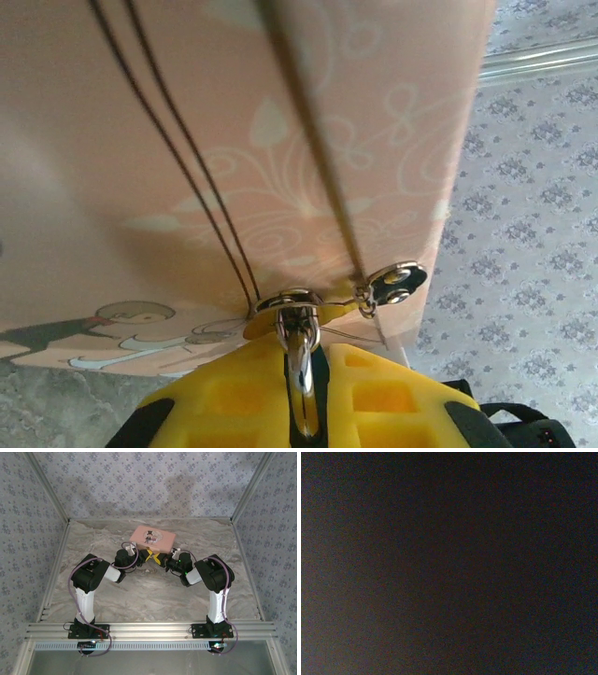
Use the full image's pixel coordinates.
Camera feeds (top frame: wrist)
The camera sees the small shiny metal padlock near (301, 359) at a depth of 3 in.
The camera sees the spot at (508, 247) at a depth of 25 in.
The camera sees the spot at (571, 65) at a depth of 25 in.
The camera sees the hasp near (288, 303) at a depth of 3 in.
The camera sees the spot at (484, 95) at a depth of 27 in.
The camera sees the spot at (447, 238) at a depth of 26 in.
